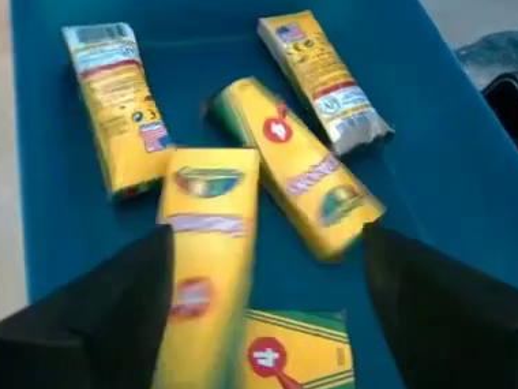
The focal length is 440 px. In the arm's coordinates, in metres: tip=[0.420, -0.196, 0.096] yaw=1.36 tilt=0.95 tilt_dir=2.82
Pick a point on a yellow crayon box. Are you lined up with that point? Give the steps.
Yellow crayon box: pixel (322, 197)
Where the gripper would land, going straight down: (229, 301)
Error right in the picture ≈ 0.047 m
Error up in the picture ≈ 0.056 m
Picture right, in the arm's axes = (cos(yaw), sin(yaw)) = (cos(1.36), sin(1.36)) = (0.209, 0.978)
Picture up, in the arm's axes = (-sin(yaw), cos(yaw)) = (-0.978, 0.209)
Move = error right × picture right + error up × picture up = 0.047 × (0.209, 0.978) + 0.056 × (-0.978, 0.209) = (-0.045, 0.058) m
Goal = tip + move = (0.420, -0.196) + (-0.045, 0.058) = (0.375, -0.138) m
Distance to move = √((-0.045)² + 0.058²) = 0.073 m
Lined up (within 0.02 m)? 0.073 ≥ 0.02, so no
